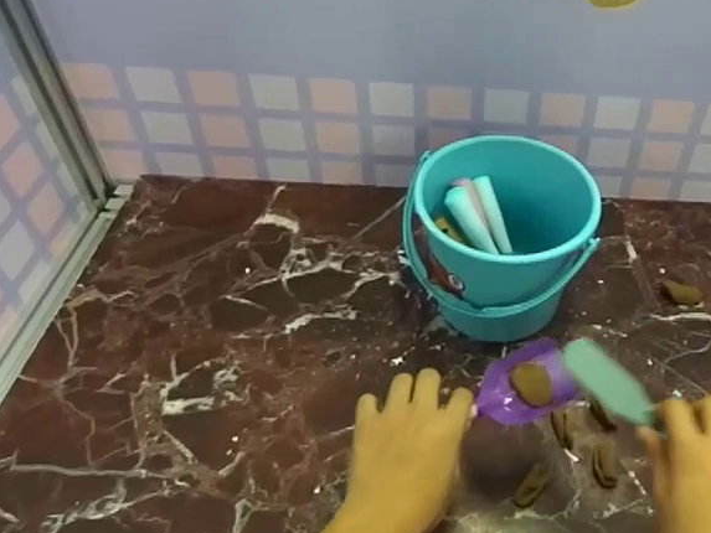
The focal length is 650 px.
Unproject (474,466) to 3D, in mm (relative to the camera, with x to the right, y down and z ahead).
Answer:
(124, 209, 685)

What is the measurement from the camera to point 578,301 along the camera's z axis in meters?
0.816

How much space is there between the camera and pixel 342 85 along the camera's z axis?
88.7 cm

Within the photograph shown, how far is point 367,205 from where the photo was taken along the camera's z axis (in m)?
0.973

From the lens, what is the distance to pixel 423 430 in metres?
0.528

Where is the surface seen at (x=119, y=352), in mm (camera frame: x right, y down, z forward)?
(-255, 95, 833)

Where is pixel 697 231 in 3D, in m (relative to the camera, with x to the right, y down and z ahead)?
(0.497, -0.049, 0.875)

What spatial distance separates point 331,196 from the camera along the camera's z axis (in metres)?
0.990

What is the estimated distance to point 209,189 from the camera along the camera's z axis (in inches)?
40.15

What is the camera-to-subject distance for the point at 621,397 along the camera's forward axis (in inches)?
20.90

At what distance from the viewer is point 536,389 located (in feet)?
1.989

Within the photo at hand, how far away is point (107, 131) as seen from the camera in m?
1.014
